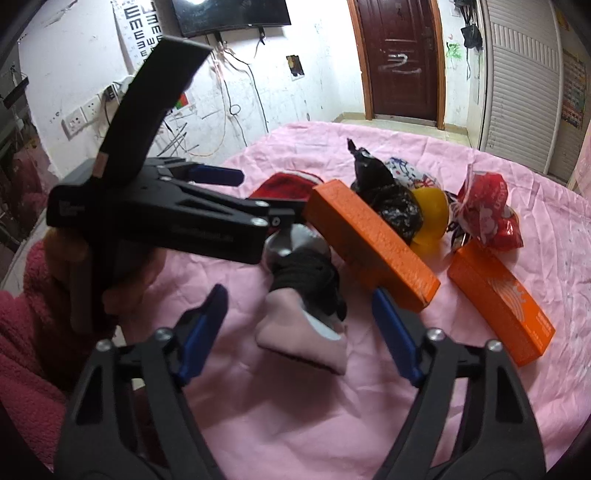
How far is the black bag at (388,199) from where the picture was taken? Report lengths in centimetres. Tell me briefly.
13.3 centimeters from the camera.
Measure how far the black bag at (388,199) and the red wrapper at (488,207) are from each other. Report lengths in centimetres. Answer in a sentence.
I'd say 6.4 centimeters.
Depth ordering question: the red wrapper at (488,207) in front of the spot at (424,337) relative to the camera? (Y/N)
N
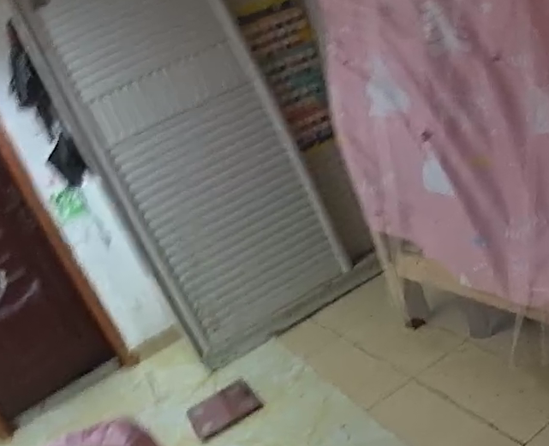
How far is the tiled floor at (445,410) from where the picture was taken? Report lengths in centimetres. Tell me briefly.
135.5 centimeters from the camera.
Measure how far the spot at (538,219) and the white wardrobe at (197,205) are from each other. Report lengths in centimetres. Answer in a sentence.
I'd say 136.1 centimeters.
Depth ordering question: the spot at (39,425) in front of the spot at (106,152) relative to the camera? (Y/N)
N
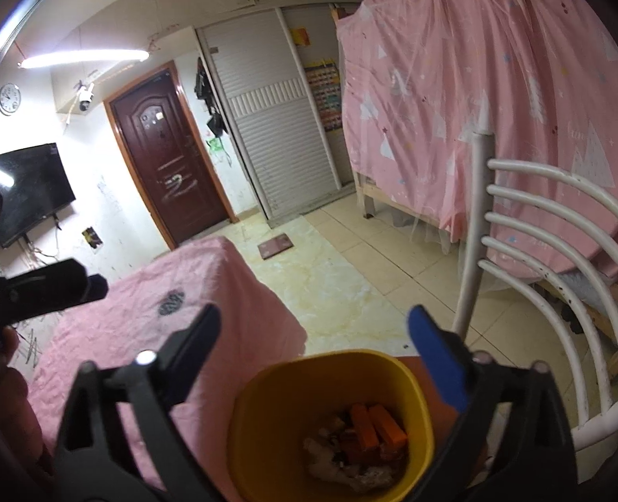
How far is the door at (164,161) from where the picture was taken? Report lengths in centimetres. Tell me briefly.
220.9 centimeters from the camera.
Measure how far the door at (164,161) and the white chair at (518,253) are from each other. Report lengths in centimetres. Answer in a sentence.
I'd say 290.7 centimeters.
Depth ordering question: the white chair at (518,253) in front of the tiled floor at (330,278) relative to the camera? (Y/N)
Y
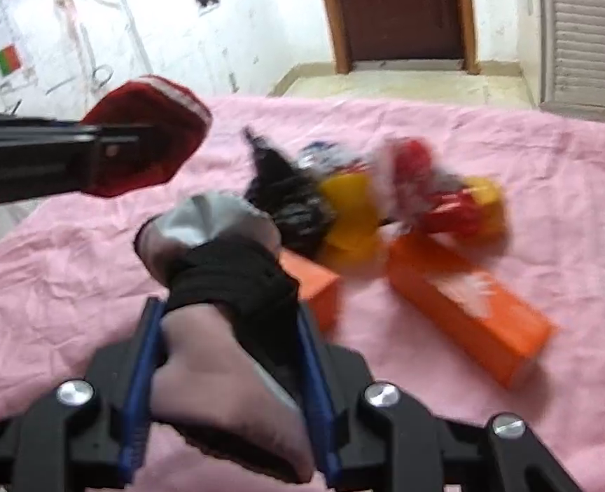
How far is the spot at (286,251) from where the picture was taken? Report lengths in centimetres. Tell me briefly.
21.9 centimeters from the camera.
Measure how far the spot at (449,322) and the spot at (286,251) are from each other. Report lengths in centimetres. Answer in a sentence.
I'd say 8.8 centimeters.
Depth ordering question: the spot at (206,347) in front of the spot at (127,5) relative to the camera? (Y/N)
Y
